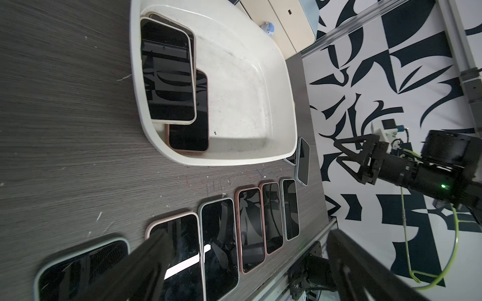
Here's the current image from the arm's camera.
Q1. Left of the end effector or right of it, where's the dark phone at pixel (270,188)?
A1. From what I can see, right.

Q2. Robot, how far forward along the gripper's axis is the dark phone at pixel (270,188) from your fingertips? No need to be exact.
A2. Approx. 11 in.

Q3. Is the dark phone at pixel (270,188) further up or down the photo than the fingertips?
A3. In the photo, the dark phone at pixel (270,188) appears further up.

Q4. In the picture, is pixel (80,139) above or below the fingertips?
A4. In the picture, pixel (80,139) is above the fingertips.

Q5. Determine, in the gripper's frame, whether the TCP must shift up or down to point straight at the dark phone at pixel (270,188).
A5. It's down.

